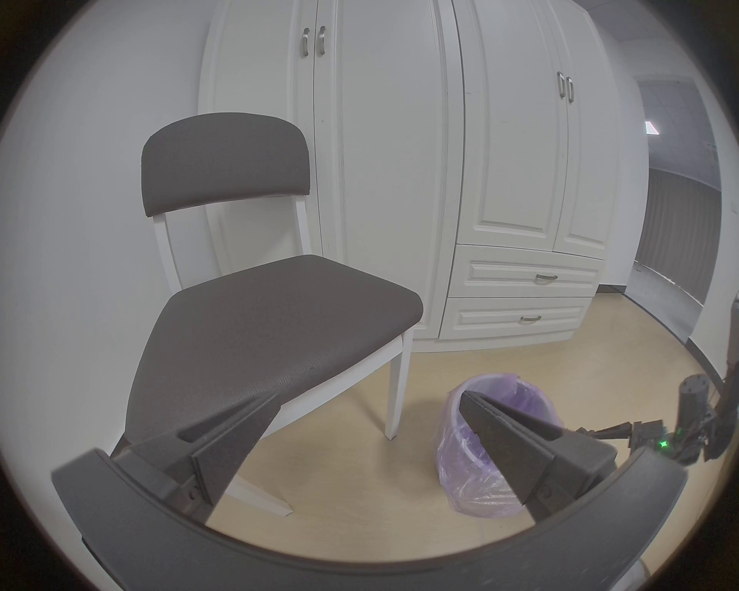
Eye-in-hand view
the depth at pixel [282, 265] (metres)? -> 0.422
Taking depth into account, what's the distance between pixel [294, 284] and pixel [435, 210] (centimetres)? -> 42.8
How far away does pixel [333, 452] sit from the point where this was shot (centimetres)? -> 44.3
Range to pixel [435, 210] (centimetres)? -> 51.8
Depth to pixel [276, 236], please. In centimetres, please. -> 55.3
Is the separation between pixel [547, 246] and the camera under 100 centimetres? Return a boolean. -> True
